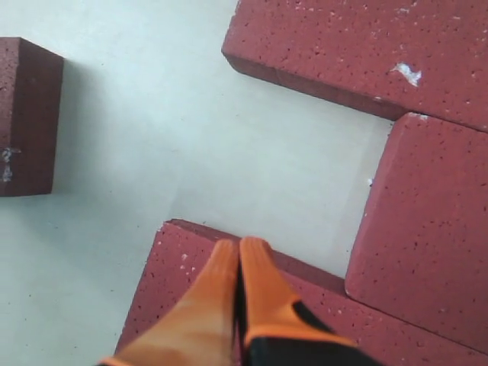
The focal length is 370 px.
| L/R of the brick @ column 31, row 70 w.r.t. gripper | Left |
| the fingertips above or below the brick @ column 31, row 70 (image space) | Below |
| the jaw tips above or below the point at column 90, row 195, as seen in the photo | Below |
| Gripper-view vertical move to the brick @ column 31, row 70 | Up |
